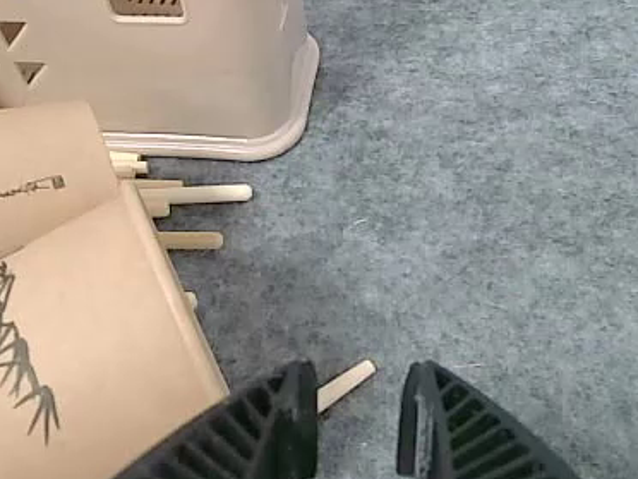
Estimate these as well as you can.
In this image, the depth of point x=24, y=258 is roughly 0.163 m.
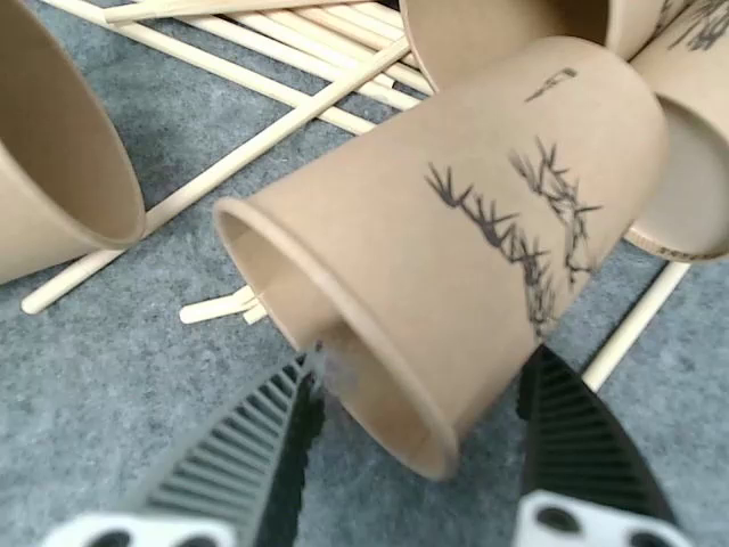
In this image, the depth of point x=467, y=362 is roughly 0.088 m.
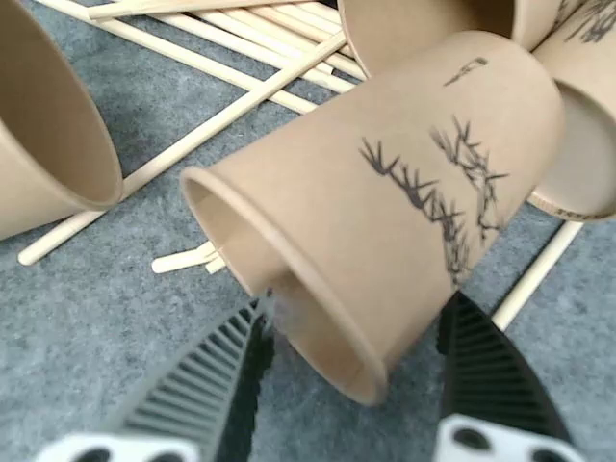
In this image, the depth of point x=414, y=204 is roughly 0.093 m.
